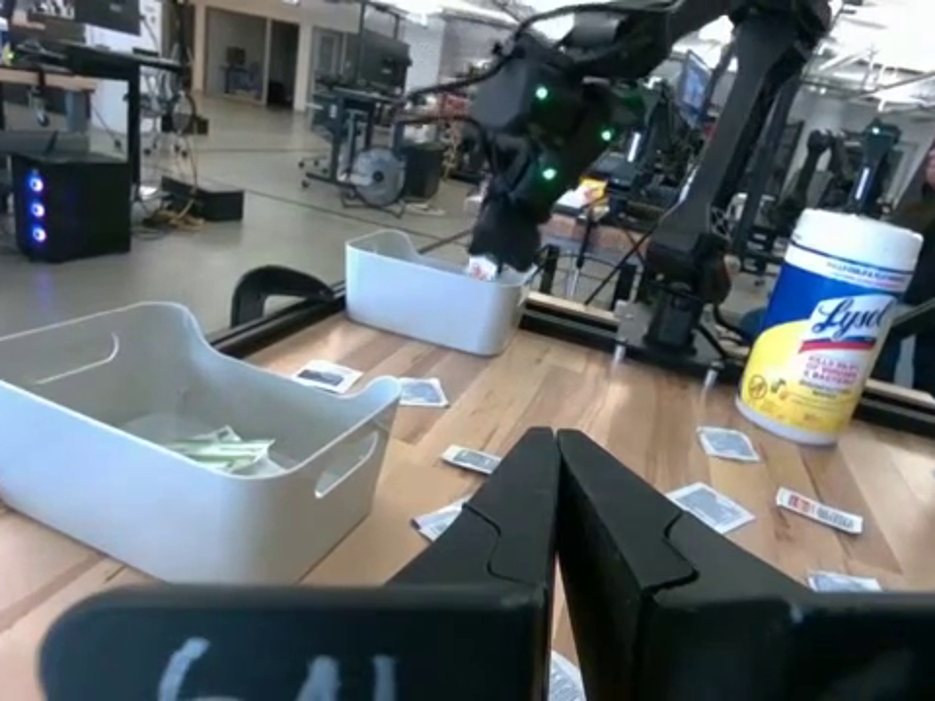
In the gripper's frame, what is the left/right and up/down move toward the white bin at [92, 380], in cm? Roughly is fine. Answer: The alignment correction needed for the white bin at [92, 380] in the end effector's frame is 26 centimeters left and 9 centimeters down.
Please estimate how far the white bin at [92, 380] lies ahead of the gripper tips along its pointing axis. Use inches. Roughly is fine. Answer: About 10 inches.
